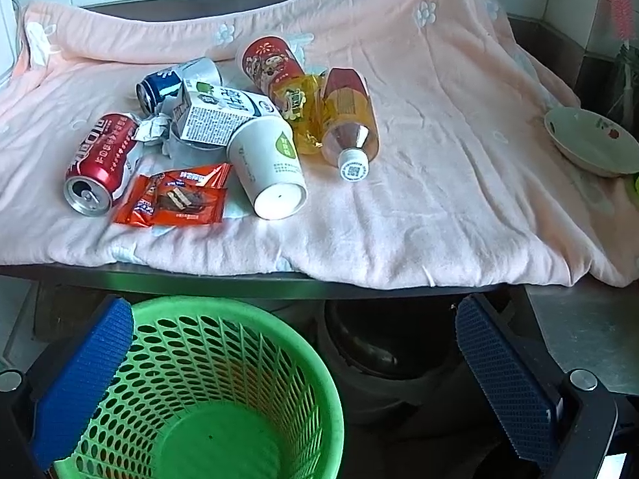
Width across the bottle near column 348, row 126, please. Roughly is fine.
6 centimetres

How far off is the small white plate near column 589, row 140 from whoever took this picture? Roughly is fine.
50 centimetres

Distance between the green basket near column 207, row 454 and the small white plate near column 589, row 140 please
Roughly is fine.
74 centimetres

